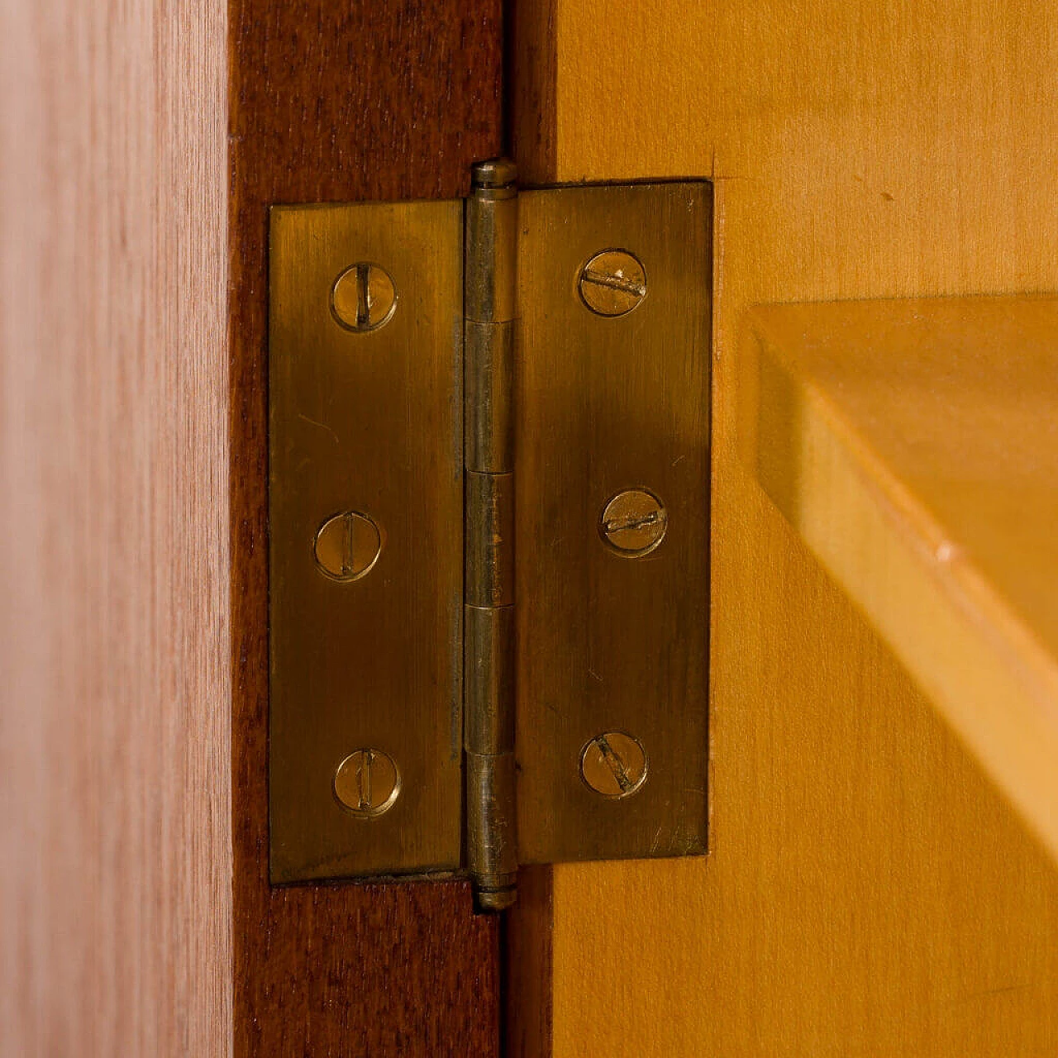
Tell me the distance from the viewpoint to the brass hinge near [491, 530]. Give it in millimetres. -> 197
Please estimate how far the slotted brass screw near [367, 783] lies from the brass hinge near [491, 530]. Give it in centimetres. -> 2.7
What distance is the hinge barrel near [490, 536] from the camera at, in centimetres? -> 19.7
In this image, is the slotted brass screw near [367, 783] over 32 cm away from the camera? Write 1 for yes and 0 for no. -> 0
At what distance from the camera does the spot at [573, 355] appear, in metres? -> 0.199
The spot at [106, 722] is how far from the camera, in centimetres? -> 23.0
